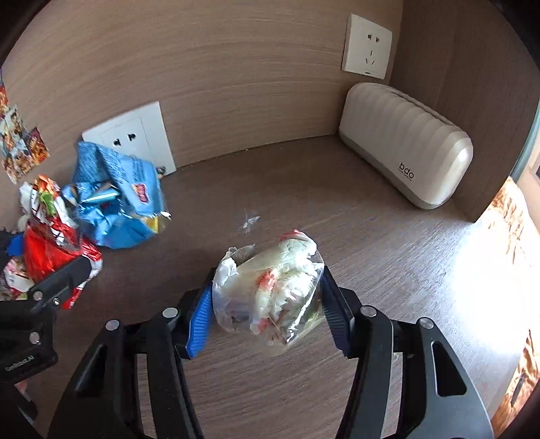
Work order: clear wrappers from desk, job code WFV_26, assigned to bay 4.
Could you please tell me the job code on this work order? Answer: WFV_26
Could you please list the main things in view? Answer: Crumpled wrappers, a ribbed pale case, white wall plates, a dark wooden surface, black gripper fingers
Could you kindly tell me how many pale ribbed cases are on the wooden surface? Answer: There is one pale ribbed case on the surface.
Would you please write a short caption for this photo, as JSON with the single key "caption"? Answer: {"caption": "A robot gripper reaching toward a crumpled wrapper on a dark wooden surface"}
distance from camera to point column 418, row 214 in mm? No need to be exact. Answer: 185
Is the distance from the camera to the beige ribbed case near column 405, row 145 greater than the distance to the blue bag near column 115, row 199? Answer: yes
